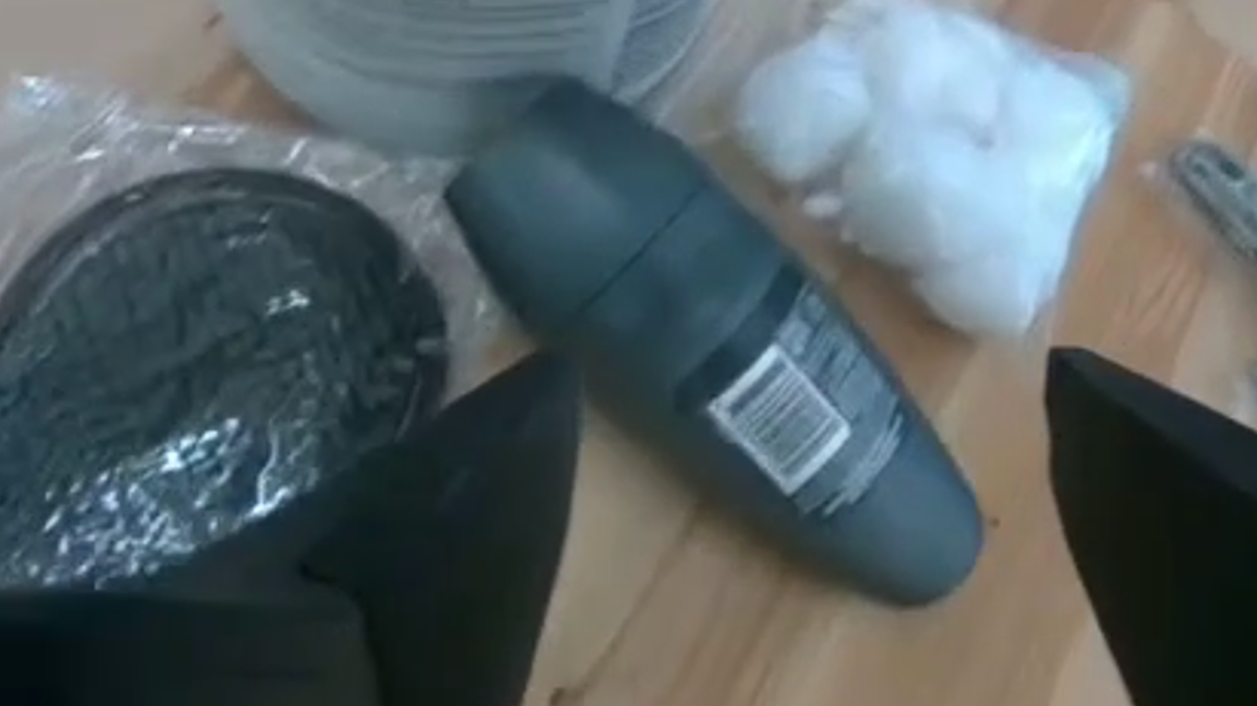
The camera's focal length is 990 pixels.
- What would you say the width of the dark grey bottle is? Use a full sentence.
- The breadth of the dark grey bottle is about 40 mm.
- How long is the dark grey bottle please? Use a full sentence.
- The longest visible dimension of the dark grey bottle is 113 mm.
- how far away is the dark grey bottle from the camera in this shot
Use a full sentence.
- The dark grey bottle has a depth from the camera of 161 mm.
